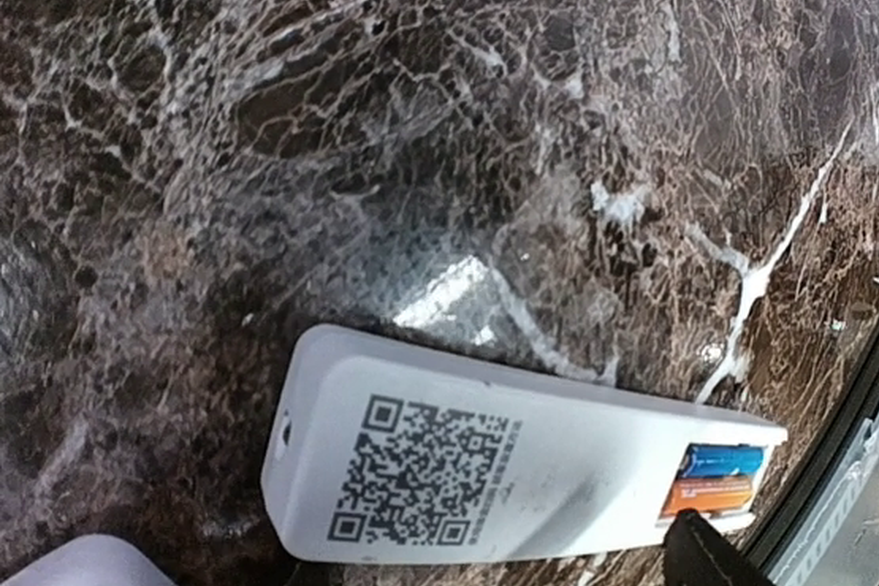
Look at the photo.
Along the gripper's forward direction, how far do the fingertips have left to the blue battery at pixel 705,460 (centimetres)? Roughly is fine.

3 centimetres forward.

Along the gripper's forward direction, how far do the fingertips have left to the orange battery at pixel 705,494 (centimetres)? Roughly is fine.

3 centimetres forward.

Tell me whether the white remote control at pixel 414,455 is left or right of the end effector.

Confirmed: left.

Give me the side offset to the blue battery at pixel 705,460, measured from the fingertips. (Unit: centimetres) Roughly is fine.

Estimate: 5 centimetres right.

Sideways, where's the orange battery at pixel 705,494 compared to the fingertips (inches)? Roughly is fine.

From here, 2 inches right.

